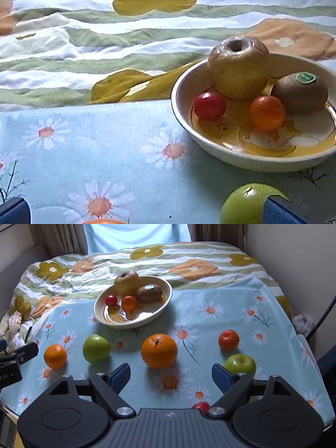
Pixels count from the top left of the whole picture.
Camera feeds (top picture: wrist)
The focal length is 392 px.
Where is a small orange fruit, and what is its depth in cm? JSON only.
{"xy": [267, 113], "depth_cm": 36.4}
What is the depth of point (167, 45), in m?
0.961
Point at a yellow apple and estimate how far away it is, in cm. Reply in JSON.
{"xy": [238, 67], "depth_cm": 39.1}
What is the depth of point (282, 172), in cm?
34.1
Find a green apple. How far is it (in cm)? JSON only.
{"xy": [244, 222], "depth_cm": 25.4}
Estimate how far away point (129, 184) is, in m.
0.350
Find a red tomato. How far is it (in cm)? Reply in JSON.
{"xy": [210, 105], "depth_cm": 39.2}
